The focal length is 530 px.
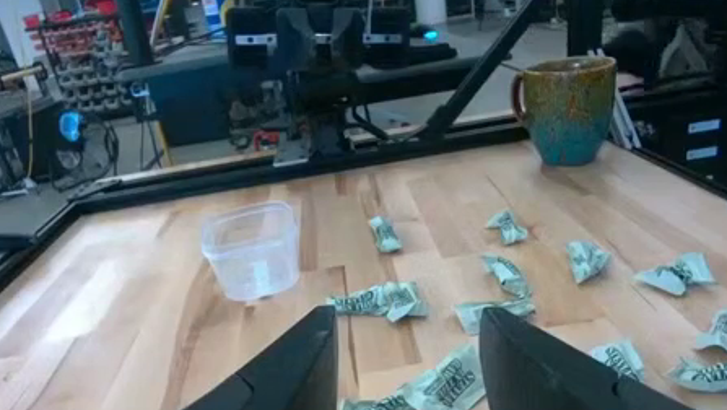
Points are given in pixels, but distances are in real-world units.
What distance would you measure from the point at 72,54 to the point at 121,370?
3.232 meters

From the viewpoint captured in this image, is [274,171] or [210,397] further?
[274,171]

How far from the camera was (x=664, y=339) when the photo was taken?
33.3 centimetres

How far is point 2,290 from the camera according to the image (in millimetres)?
513

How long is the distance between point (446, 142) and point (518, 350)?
0.622 metres

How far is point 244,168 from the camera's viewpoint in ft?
2.345

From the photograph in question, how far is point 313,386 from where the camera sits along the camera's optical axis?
7.5cm

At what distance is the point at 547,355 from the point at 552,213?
44.3 cm

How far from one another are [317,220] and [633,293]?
0.303m

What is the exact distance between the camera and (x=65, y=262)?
0.543m

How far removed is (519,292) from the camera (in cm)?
39.6

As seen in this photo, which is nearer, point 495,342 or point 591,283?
point 495,342

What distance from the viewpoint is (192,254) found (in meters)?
0.520

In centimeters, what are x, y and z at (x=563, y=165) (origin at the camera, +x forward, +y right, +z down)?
(60.5, 22.8, -4.5)

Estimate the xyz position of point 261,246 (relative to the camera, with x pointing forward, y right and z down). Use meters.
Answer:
(0.428, -0.084, 0.034)

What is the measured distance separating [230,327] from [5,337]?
0.202 metres

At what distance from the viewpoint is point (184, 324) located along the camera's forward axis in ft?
1.380

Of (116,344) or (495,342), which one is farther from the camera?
(116,344)

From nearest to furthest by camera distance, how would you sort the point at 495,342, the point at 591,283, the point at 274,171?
1. the point at 495,342
2. the point at 591,283
3. the point at 274,171

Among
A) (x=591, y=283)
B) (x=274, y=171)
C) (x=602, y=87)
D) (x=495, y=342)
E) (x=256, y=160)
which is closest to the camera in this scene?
(x=495, y=342)

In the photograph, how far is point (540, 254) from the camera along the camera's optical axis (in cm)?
43.9

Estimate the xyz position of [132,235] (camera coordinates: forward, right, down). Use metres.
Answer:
(0.579, -0.255, 0.034)

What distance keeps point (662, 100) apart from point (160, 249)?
0.656m
